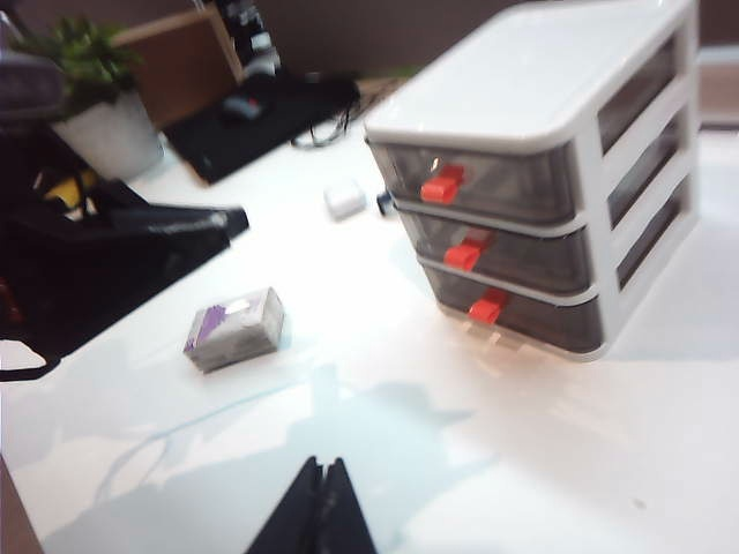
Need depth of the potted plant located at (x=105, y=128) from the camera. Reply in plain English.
Roughly 86.1 centimeters from the viewpoint.
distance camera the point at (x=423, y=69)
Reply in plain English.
Around 77.7 centimeters.
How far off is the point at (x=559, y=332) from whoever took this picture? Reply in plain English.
It's roughly 31.6 centimeters from the lens.
